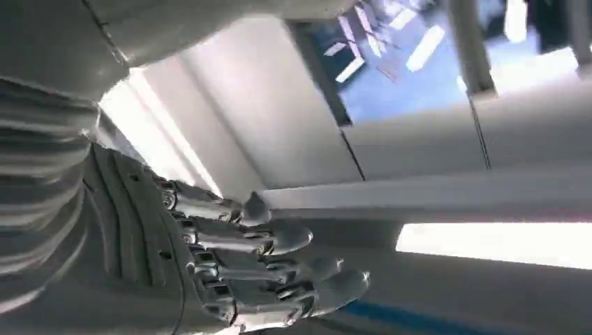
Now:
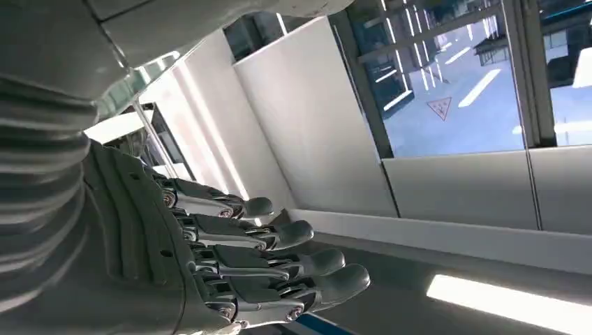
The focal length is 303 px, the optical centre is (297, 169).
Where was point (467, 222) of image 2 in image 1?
[427, 177]
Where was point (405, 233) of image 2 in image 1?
[372, 197]
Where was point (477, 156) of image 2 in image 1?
[428, 114]
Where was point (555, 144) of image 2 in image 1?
[495, 95]
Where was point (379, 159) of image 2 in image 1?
[339, 129]
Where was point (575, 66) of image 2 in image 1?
[504, 20]
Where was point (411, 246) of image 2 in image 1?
[379, 208]
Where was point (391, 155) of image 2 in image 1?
[350, 124]
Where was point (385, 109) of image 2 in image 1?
[339, 81]
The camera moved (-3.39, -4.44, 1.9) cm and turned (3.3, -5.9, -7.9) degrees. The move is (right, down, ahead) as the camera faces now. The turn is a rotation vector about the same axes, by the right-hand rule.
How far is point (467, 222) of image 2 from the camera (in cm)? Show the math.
Match in image 1: (427, 177)
Lens distortion: small
Without the rotation = (427, 177) rotated by (-3.3, 5.9, 7.9) degrees = (463, 216)
Shift in y = 216 - 222 = -6 px, too small to triangulate
Depth ~ 274.0 cm
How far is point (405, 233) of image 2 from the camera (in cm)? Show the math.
Match in image 1: (372, 197)
Lens distortion: small
Without the rotation = (372, 197) rotated by (-3.3, 5.9, 7.9) degrees = (401, 229)
Shift in x = 401 - 405 = -4 px, too small to triangulate
Depth ~ 314.6 cm
